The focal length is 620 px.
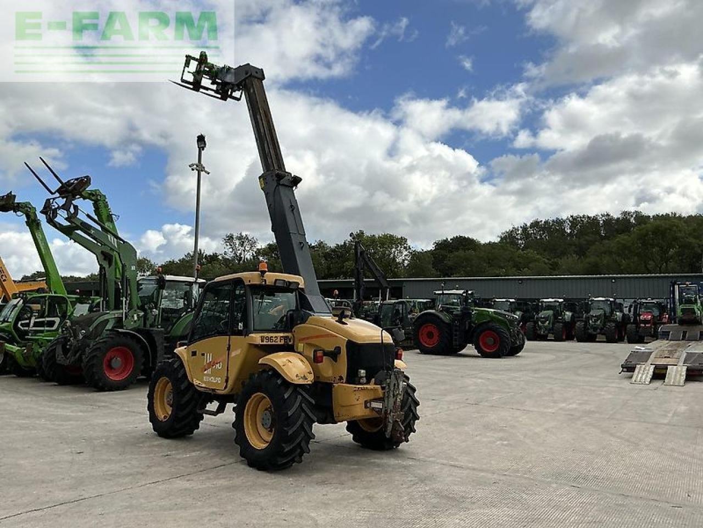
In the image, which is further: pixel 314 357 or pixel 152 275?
pixel 152 275

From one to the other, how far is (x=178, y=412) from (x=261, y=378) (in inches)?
67.7

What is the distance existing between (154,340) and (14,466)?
259 inches

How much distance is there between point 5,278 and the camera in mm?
23469

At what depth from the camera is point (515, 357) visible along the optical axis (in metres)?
20.8

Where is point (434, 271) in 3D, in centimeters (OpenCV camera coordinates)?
(1004, 97, 7481)

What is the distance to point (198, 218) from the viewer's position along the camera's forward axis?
20594 millimetres

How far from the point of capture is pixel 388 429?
257 inches

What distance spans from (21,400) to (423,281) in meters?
42.2

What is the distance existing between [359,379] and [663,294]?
136 feet

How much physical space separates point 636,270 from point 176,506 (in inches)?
2426

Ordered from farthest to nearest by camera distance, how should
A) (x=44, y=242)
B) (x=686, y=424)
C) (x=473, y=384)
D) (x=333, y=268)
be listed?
(x=333, y=268) > (x=44, y=242) > (x=473, y=384) > (x=686, y=424)

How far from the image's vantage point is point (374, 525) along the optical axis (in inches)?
185

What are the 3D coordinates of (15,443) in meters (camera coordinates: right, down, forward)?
(-4.11, 2.18, 7.52)

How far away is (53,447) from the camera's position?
7238mm

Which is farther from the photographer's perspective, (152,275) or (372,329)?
(152,275)

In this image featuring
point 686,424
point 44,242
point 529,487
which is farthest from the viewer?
point 44,242

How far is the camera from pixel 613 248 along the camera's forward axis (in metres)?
62.5

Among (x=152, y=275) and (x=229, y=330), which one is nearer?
(x=229, y=330)

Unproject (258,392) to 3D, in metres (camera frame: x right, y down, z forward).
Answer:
(-0.96, 1.33, 6.37)

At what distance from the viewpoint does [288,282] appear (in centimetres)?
725

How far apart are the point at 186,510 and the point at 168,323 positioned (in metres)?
9.32

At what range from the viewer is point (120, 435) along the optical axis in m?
7.95
